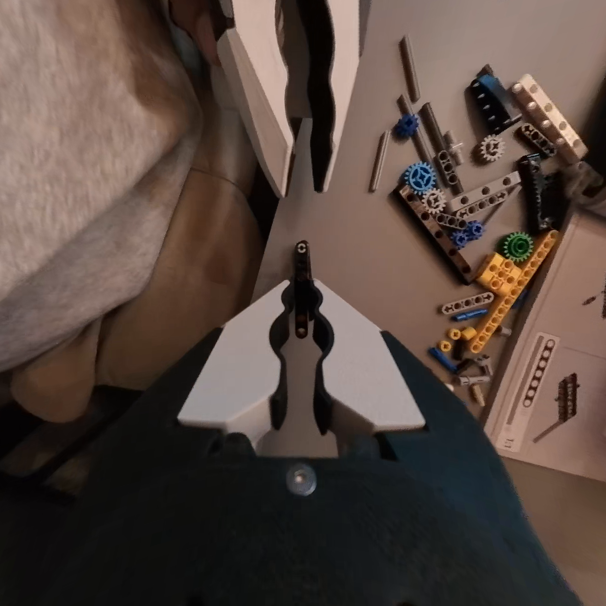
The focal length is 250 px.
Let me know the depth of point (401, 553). Approx. 4.1 centimeters
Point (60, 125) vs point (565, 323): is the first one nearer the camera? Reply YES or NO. YES
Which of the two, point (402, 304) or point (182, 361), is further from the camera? Point (402, 304)
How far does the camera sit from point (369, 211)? Approx. 18.0 centimeters
